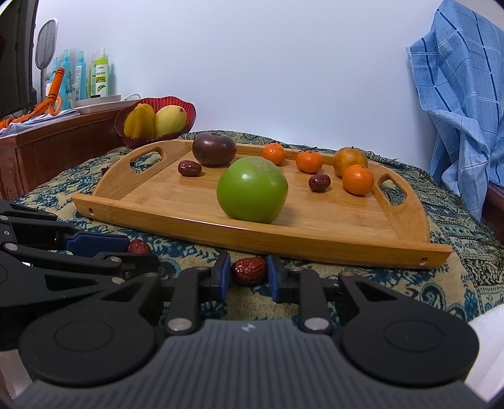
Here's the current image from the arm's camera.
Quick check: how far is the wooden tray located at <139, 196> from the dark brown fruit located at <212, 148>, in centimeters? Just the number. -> 12.7
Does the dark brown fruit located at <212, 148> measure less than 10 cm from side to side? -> yes
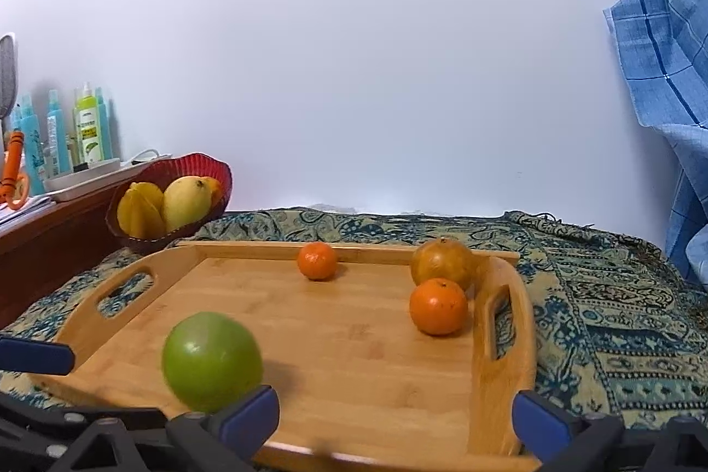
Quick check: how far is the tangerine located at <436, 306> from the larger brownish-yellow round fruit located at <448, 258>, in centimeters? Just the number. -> 5.2
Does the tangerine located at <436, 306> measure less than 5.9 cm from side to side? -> yes
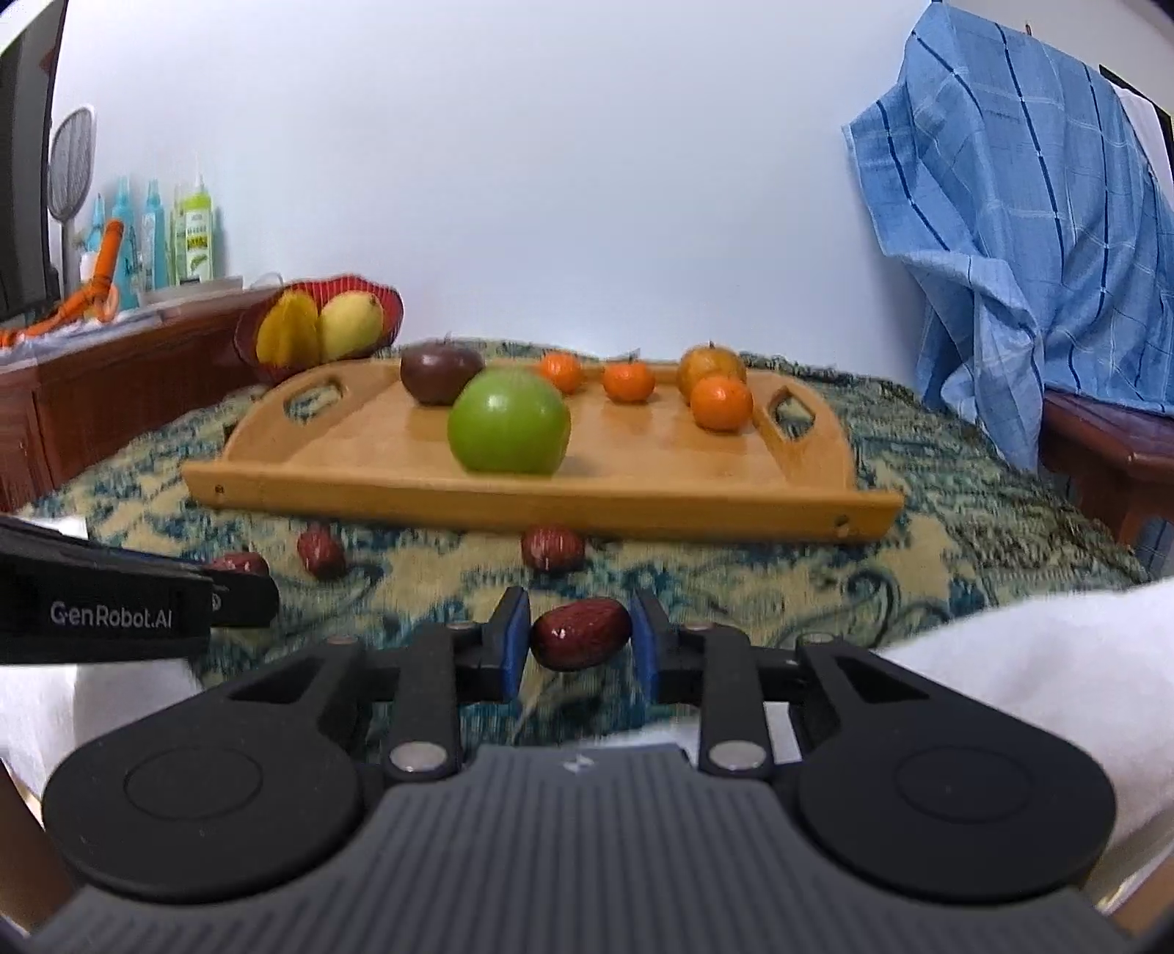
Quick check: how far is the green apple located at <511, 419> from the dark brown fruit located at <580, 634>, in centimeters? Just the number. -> 13.3
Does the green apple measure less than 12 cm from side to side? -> yes
